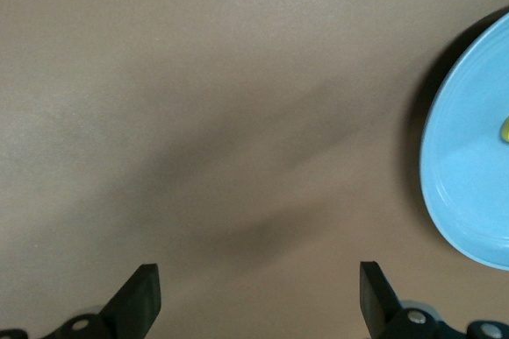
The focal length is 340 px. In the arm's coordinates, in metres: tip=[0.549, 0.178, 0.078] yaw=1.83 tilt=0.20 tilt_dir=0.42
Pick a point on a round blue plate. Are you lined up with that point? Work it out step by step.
Round blue plate: pixel (474, 187)
Spot straight below the gripper: (262, 192)
Error right in the image ≈ 0.154 m
Error up in the image ≈ 0.000 m
Image right, in the arm's axes = (cos(yaw), sin(yaw)) = (cos(1.83), sin(1.83)) = (-0.256, 0.967)
Image up, in the arm's axes = (-sin(yaw), cos(yaw)) = (-0.967, -0.256)
Move = error right * image right + error up * image up = 0.154 * (-0.256, 0.967) + 0.000 * (-0.967, -0.256) = (-0.039, 0.149) m
Goal = tip + move = (0.549, 0.178) + (-0.039, 0.149) = (0.510, 0.327) m
Length of the move = sqrt((-0.039)^2 + 0.149^2) = 0.154 m
Lined up (within 0.02 m)? 0.154 >= 0.02, so no
